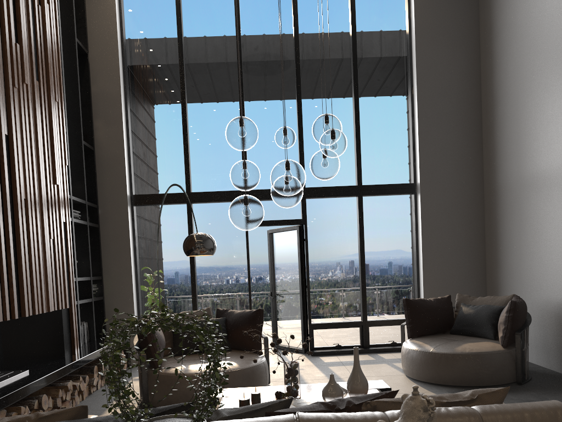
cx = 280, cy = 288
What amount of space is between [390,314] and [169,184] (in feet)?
12.8

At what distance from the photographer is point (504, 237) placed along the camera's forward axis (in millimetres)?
6594

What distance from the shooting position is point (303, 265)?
7.34 meters

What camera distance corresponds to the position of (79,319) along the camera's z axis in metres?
6.04

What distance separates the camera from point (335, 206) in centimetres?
733

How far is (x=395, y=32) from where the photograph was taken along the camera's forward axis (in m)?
7.24

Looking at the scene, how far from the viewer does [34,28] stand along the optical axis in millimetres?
4866

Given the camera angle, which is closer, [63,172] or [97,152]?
[63,172]

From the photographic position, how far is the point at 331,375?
3.38m

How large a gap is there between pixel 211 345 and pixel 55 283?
432 cm

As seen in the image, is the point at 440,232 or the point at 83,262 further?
the point at 440,232

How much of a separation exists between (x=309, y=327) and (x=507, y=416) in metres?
5.62

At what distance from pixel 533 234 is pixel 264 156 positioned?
3.86 metres

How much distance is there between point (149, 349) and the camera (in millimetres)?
4776

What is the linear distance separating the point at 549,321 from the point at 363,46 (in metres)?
4.74

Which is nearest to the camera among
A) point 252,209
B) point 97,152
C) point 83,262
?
point 252,209

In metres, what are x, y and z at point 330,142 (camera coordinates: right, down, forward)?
(0.32, -0.96, 3.14)

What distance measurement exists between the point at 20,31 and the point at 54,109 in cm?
83

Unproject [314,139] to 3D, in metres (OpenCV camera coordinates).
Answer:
(0.50, -2.26, 7.28)

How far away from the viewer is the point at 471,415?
1692 millimetres

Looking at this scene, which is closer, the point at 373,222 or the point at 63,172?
the point at 63,172

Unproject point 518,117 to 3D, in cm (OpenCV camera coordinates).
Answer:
(301, -217, 609)

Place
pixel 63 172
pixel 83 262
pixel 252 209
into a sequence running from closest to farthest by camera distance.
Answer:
1. pixel 252 209
2. pixel 63 172
3. pixel 83 262
